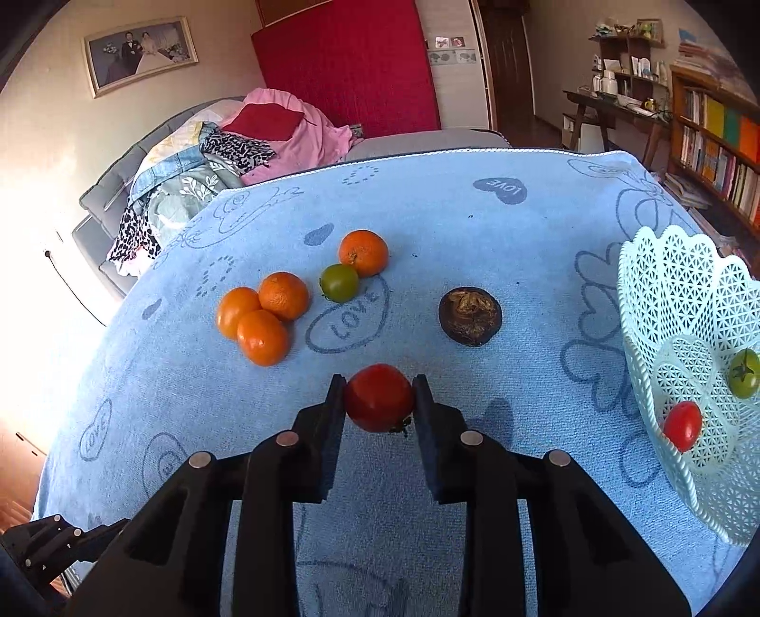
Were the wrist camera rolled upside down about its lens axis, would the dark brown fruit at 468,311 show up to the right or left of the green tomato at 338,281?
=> Left
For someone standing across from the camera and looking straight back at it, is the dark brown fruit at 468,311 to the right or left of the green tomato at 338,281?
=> Left
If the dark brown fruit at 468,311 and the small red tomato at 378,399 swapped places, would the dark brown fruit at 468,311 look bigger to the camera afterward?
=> Yes
